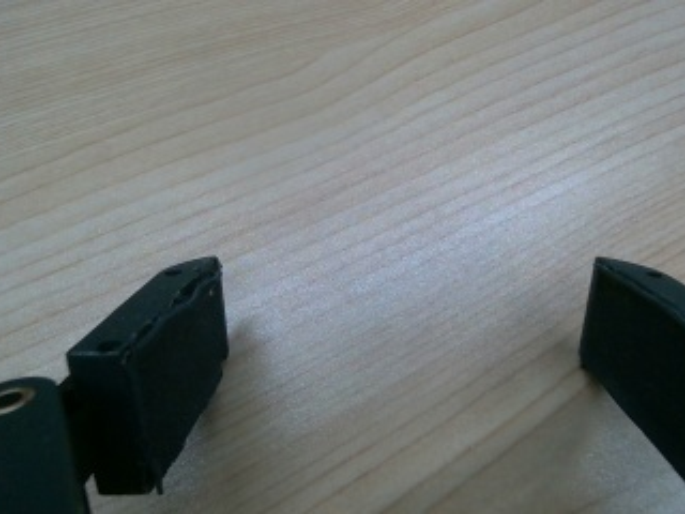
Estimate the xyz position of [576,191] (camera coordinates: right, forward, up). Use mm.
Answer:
(62, 121, 17)

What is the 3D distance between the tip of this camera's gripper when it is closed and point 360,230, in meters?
0.017

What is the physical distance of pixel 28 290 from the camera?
4.38 inches

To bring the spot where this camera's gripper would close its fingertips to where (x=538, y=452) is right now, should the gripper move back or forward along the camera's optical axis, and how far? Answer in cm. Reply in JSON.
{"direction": "back", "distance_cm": 2.2}

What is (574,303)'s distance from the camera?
0.347ft

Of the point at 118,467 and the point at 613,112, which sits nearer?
the point at 118,467

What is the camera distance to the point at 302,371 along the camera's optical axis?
0.329 feet

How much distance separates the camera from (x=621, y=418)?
93 millimetres

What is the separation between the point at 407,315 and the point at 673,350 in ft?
0.171

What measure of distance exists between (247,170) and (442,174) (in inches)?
2.07

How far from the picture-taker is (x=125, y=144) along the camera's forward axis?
13.2cm

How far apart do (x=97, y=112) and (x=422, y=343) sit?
4.52 inches

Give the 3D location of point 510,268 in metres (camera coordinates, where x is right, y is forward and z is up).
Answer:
(0.041, 0.111, -0.003)

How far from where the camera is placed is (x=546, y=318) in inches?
4.10

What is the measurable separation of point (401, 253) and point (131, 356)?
0.224ft

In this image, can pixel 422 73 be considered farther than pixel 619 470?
Yes

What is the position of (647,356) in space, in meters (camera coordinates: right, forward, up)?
(0.048, 0.071, -0.016)

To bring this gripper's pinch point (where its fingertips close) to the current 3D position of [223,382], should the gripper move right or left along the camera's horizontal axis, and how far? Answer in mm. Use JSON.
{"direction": "left", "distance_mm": 39}

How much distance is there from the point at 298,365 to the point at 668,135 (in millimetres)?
121

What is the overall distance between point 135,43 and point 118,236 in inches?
2.94

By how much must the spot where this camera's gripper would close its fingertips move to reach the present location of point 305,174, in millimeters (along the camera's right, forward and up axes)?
(-23, 12, 30)

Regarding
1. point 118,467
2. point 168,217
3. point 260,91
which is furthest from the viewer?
point 260,91

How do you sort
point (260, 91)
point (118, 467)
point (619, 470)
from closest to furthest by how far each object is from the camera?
point (118, 467) → point (619, 470) → point (260, 91)

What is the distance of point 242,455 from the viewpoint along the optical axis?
0.093m

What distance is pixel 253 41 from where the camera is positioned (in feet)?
0.500

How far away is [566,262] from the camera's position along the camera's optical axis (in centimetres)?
11.1

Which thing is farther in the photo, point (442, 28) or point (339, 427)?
point (442, 28)
